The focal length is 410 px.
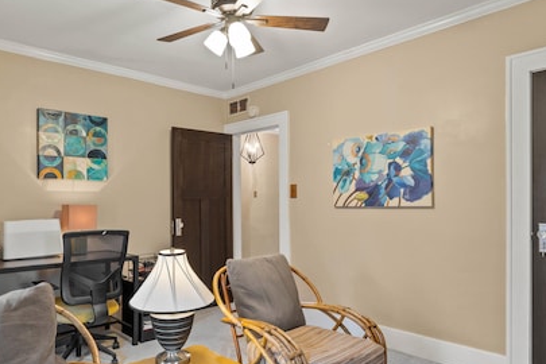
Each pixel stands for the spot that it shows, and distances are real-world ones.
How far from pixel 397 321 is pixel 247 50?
2.44 metres

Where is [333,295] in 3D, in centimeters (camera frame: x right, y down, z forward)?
(56, 108, 388)

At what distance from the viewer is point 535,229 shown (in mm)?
2776

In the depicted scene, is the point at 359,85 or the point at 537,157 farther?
the point at 359,85

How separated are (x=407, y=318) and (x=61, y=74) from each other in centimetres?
372

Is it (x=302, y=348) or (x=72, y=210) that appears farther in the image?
(x=72, y=210)

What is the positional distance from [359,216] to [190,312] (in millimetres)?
2157

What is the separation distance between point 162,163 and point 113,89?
2.94 ft

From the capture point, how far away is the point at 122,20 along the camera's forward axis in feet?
10.1

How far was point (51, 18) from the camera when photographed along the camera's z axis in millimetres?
3004

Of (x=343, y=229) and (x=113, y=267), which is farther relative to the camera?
(x=343, y=229)

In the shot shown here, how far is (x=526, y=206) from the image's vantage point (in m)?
2.79

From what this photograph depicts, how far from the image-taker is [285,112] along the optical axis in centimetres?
436

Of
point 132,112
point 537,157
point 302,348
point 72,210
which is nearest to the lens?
point 302,348

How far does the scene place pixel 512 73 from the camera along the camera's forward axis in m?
2.87

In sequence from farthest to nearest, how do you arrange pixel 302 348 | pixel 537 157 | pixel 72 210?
pixel 72 210
pixel 537 157
pixel 302 348

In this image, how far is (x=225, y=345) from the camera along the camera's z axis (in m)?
3.49

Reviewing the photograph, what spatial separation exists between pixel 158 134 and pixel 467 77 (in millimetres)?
2975

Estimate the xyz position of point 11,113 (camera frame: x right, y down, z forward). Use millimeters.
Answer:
(-2242, -579, 3455)

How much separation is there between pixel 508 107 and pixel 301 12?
1548 mm

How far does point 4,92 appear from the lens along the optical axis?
3425 millimetres

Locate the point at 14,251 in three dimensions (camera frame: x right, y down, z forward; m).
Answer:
(-2.06, 0.55, 3.15)

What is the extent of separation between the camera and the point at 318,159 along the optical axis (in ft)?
13.3
